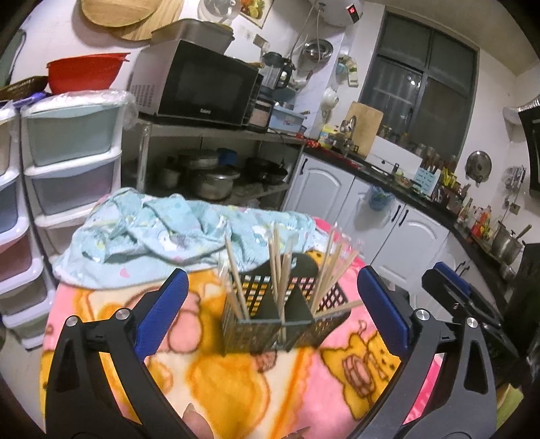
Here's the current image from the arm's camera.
- range the surface at column 277, row 123 to the surface at column 254, row 361: 1185 mm
- distance between the surface at column 295, row 294 and the surface at column 354, row 90: 2001 mm
- less depth (the surface at column 169, row 307 vs the surface at column 258, row 45): the surface at column 169, row 307
